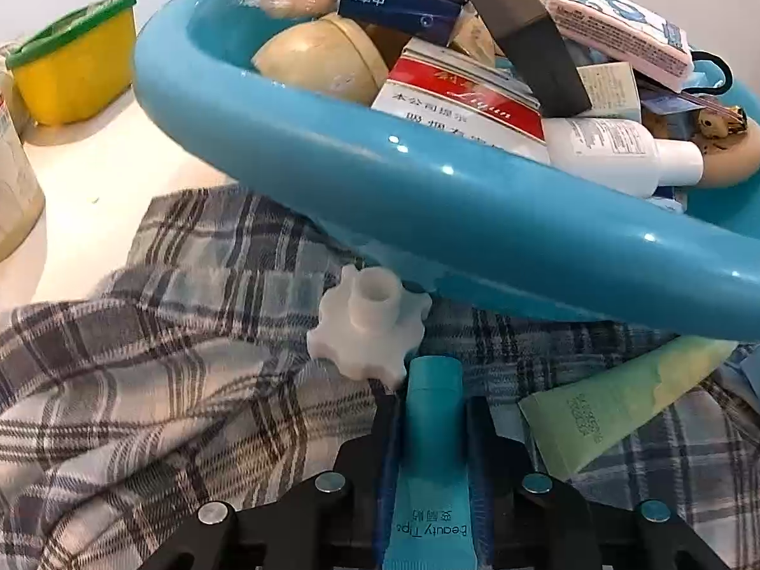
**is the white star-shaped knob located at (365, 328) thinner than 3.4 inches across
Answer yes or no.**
Yes

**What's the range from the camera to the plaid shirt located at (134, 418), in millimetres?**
Approximately 109 millimetres

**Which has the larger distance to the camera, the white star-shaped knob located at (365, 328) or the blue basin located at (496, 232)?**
The white star-shaped knob

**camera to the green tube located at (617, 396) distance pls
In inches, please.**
Approximately 5.1 inches

